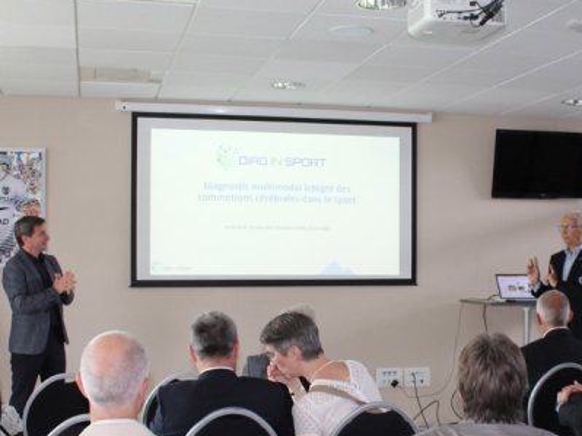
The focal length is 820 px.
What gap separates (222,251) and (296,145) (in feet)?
3.80

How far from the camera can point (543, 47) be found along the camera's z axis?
5.20m

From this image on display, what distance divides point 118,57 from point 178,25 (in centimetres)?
97

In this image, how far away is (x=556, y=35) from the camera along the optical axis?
16.1 ft

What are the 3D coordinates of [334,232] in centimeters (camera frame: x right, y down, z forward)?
(40, 13, 745)

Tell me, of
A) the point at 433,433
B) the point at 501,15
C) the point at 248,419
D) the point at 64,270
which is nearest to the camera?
the point at 433,433

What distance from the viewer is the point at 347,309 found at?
24.6ft

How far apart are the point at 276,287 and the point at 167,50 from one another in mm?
2563

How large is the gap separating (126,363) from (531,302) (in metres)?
5.38

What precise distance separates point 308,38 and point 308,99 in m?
1.98

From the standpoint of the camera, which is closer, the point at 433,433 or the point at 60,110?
the point at 433,433

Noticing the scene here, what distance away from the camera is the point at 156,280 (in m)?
7.19

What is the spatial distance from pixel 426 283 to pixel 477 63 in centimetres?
258

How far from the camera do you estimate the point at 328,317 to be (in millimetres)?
7464

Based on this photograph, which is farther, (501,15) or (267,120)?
(267,120)

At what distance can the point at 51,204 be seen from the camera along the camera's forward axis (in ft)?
23.3

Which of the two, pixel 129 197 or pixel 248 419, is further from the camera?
pixel 129 197

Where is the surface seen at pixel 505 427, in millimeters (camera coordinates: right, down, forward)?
(593, 582, 2188)

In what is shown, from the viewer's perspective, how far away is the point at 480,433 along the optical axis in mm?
2169

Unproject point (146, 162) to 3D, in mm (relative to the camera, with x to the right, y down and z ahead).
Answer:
(-1220, -466, 7230)

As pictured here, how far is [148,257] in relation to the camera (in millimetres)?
7200

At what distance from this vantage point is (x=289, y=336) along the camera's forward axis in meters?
3.26

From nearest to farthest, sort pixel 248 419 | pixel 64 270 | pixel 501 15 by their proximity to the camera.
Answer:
pixel 248 419 → pixel 501 15 → pixel 64 270
